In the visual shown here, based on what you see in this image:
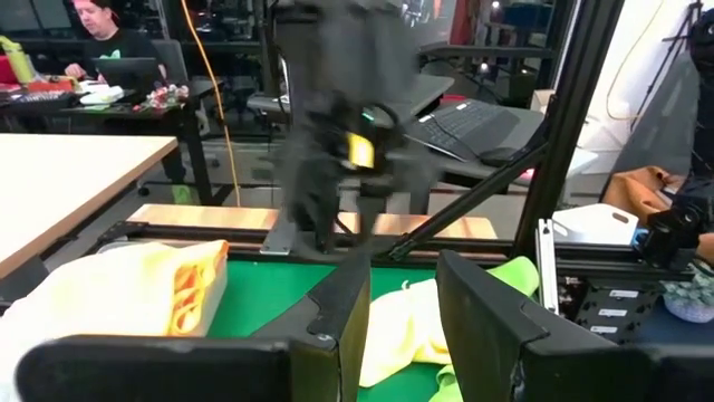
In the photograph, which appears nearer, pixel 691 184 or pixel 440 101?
pixel 691 184

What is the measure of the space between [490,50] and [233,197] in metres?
2.595

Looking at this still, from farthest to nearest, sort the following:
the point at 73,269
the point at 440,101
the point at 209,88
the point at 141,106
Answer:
the point at 209,88 > the point at 141,106 > the point at 440,101 > the point at 73,269

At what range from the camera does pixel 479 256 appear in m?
0.632

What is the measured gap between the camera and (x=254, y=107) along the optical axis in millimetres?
1016

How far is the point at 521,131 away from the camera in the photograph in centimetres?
101.0

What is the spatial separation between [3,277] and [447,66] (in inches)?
136.71

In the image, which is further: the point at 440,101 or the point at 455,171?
the point at 440,101

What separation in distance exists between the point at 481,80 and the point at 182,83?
8.588ft

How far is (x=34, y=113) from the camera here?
5.366ft

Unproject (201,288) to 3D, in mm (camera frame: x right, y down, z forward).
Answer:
(-193, 102, 439)

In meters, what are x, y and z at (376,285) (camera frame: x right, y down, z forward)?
(0.026, 0.127, 0.569)

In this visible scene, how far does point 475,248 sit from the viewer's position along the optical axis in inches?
25.31

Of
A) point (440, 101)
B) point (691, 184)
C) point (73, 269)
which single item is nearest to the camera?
point (73, 269)

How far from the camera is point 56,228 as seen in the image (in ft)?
2.168

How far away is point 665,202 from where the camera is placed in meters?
0.940

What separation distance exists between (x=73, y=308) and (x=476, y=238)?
591 mm

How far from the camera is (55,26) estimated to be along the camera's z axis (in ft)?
8.897

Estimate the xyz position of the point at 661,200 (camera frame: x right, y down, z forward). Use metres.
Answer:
(0.802, -0.011, 0.951)

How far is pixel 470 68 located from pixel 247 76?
2.040 metres

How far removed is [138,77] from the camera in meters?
1.865

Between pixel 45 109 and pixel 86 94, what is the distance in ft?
0.605

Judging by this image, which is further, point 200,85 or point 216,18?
point 216,18
